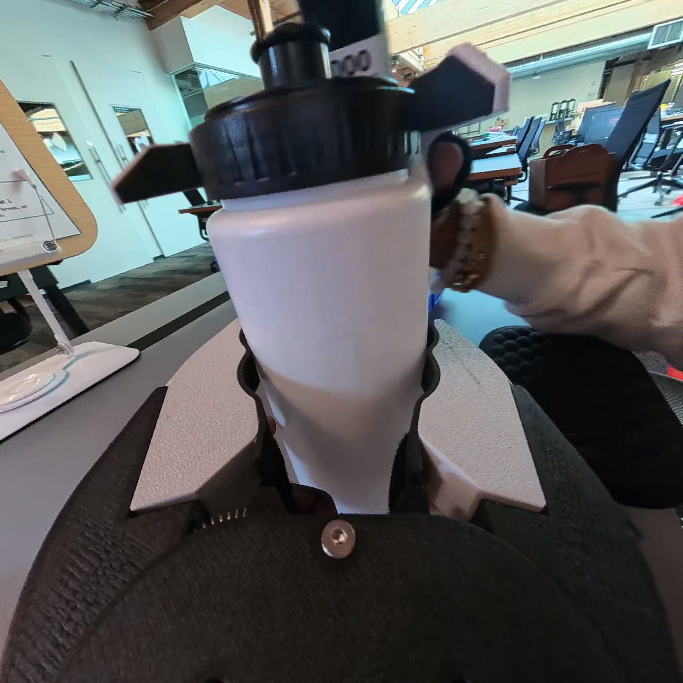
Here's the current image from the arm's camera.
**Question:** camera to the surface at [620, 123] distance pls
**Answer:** about 64.1 in

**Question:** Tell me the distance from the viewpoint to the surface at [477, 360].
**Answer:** about 3.9 in

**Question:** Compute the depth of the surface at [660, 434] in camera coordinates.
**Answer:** about 7.2 in

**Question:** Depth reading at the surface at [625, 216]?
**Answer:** about 113.4 in

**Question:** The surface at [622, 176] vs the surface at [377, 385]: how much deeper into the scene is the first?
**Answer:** about 148.2 in

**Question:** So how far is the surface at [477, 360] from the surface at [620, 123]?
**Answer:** about 98.4 in

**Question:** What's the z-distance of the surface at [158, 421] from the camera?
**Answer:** about 3.0 in

